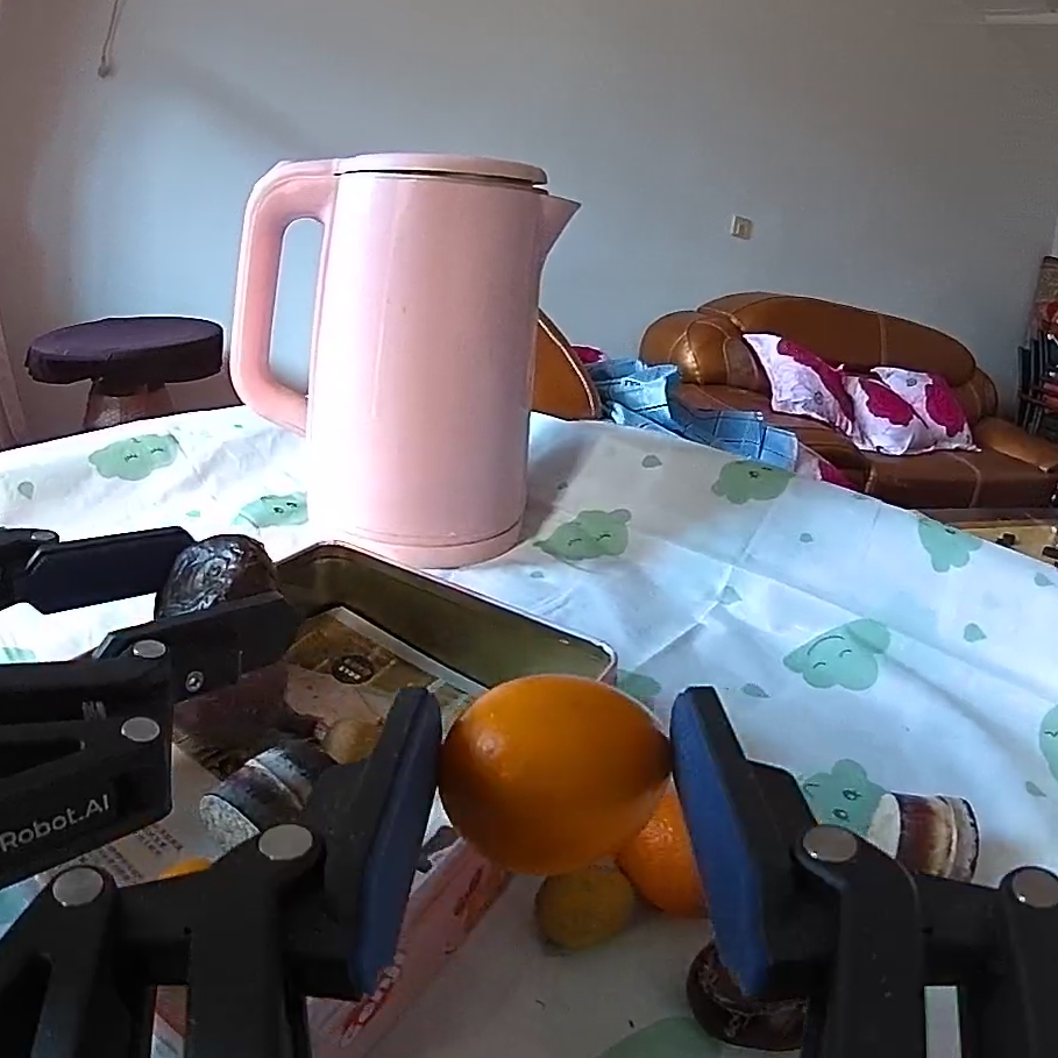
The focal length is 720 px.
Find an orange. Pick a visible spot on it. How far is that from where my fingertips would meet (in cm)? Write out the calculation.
Where the fingertips would meet: pixel (557, 718), depth ≈ 12.9 cm
Orange: pixel (552, 767), depth ≈ 10.7 cm
Ahead = object depth - fingertip depth = 10.7 - 12.9 = -2.2 cm
Right of the fingertips ≈ -0.1 cm
Down from the fingertips ≈ 0.2 cm
Total distance = sqrt(ahead^2 + right^2 + down^2) = sqrt((-2.2)^2 + (-0.1)^2 + 0.2^2) = 2.2 cm
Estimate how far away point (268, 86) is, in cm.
192.8
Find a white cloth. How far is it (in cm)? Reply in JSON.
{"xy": [965, 673], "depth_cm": 33.9}
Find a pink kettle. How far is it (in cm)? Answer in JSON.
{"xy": [428, 284], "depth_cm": 35.2}
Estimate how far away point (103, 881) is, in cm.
6.4
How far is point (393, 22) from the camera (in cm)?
198.1
